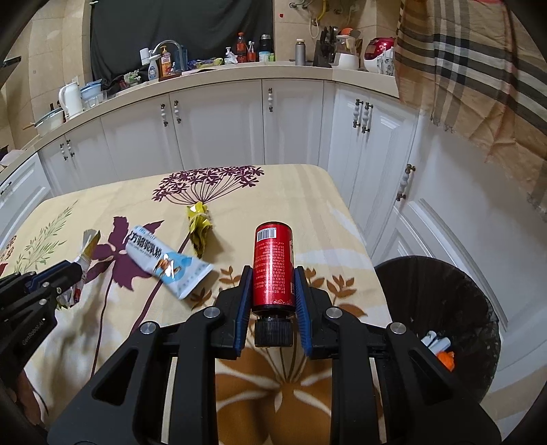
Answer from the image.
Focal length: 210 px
Estimate how far the red can at pixel (274,263) lies from the packet at pixel (181,272) in the physical scene. Measure in centimetres. Number only. Answer: 9.3
How broad is the red can at pixel (274,263), in centimetres? Number only. Answer: 2.1
Report the depth value at the red bottle at pixel (240,45). Measure in centimetres. Number only. Answer: 107.2
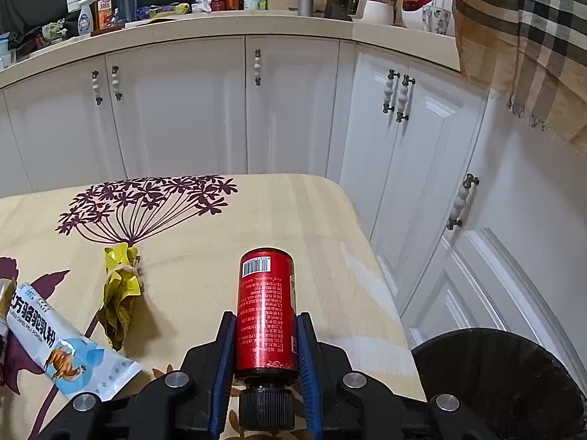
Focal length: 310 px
Estimate how far the red can at pixel (265,310) lies from the packet at pixel (77,364) in the physical scene. Measure in centimetres. Number only. Answer: 9.9
Report the depth value at the red can at pixel (265,310). Measure in centimetres. Number only. Answer: 10.9
